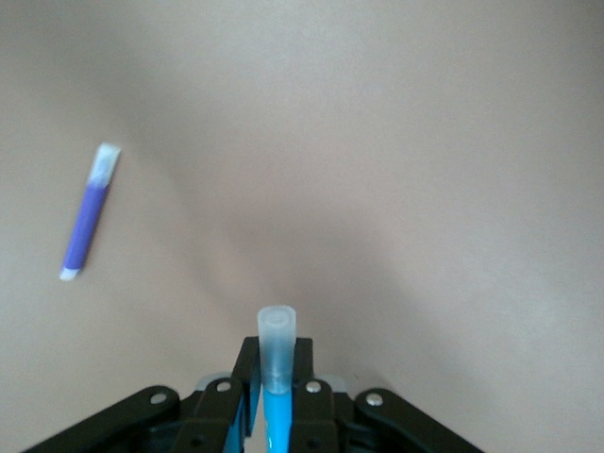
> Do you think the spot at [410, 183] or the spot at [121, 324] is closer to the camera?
The spot at [410, 183].
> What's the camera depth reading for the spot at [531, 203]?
31.1 cm.
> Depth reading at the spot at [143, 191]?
33.2 cm.
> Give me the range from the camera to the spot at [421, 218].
32.1 cm.
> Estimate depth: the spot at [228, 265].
34.3 cm.
